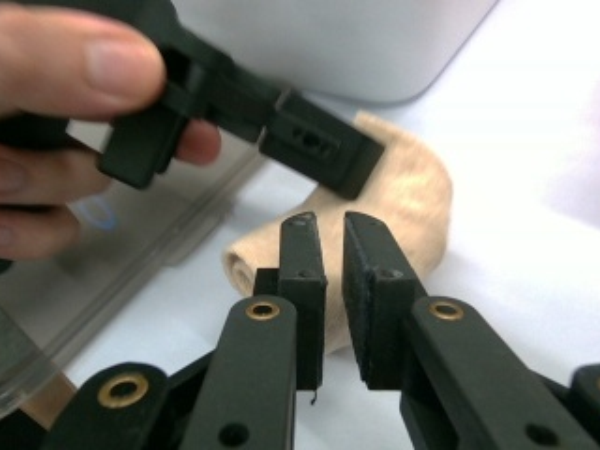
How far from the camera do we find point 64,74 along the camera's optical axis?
0.090m

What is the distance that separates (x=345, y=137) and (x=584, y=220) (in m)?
0.106

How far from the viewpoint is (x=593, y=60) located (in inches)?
9.05

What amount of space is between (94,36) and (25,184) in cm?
6.0

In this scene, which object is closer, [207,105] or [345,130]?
[207,105]

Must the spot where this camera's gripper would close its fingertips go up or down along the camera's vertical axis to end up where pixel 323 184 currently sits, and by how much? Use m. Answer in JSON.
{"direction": "up", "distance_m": 0.019}

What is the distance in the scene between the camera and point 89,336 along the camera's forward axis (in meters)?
0.163

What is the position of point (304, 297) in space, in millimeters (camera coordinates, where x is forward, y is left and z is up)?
(73, -1, -13)

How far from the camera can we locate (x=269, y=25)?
0.755ft

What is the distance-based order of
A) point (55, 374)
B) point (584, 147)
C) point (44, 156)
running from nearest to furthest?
point (44, 156) < point (55, 374) < point (584, 147)

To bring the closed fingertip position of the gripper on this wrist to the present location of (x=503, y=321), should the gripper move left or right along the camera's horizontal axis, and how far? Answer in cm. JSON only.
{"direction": "right", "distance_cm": 6.2}

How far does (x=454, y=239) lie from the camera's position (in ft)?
0.545

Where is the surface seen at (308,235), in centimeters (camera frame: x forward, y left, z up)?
(9.0, -0.2, -0.2)

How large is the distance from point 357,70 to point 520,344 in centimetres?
15.6

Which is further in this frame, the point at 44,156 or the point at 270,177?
the point at 270,177

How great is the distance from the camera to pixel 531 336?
136 millimetres

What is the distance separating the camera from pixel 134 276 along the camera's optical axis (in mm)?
175

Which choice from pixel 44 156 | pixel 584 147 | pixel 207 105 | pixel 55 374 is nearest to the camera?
pixel 207 105

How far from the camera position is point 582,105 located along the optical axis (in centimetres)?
20.7

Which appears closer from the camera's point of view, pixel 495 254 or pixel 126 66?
pixel 126 66

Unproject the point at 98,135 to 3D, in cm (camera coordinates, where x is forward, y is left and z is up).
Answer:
(26.0, 13.0, 5.7)

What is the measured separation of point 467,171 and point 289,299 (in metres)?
0.147

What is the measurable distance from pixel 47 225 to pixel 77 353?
5.5 centimetres

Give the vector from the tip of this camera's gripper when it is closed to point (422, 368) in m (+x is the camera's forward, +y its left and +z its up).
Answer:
(-0.043, -0.013, -0.018)

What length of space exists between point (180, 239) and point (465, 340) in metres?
0.150

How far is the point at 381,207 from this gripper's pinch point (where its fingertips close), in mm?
26

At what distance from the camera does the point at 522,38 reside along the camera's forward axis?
258 mm
